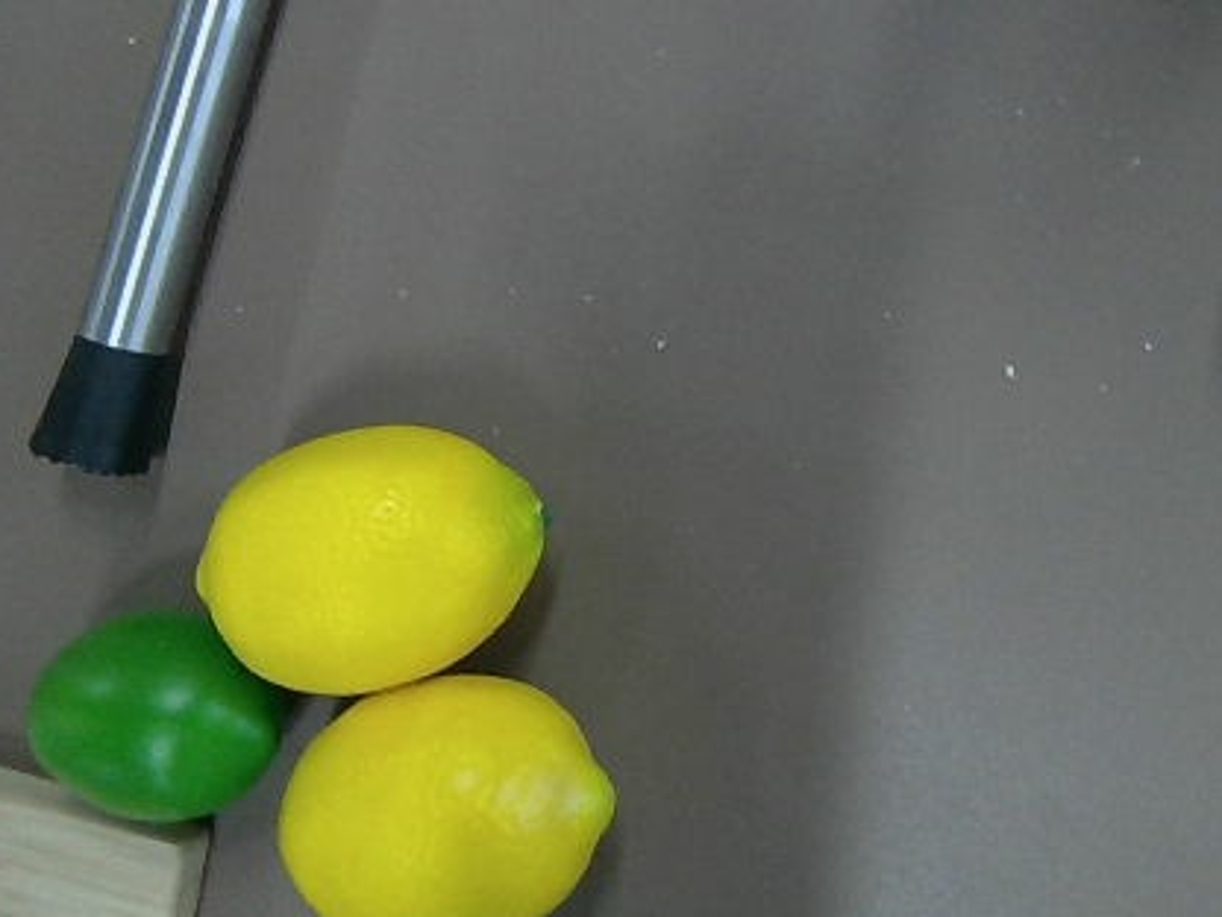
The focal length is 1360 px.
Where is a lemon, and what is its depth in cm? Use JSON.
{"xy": [368, 554], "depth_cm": 33.3}
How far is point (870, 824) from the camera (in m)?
0.368
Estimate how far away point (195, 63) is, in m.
0.384
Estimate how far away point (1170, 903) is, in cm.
35.7
